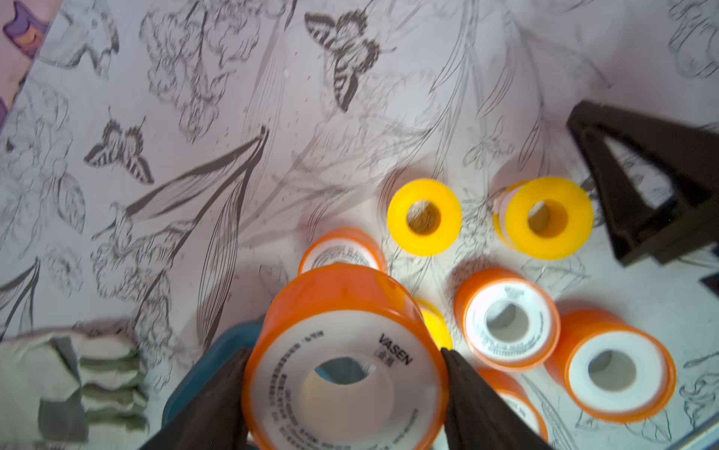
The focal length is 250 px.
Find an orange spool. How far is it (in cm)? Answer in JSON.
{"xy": [338, 331], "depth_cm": 8.0}
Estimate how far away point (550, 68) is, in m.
0.200
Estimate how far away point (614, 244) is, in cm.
13.5
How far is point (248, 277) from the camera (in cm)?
26.2
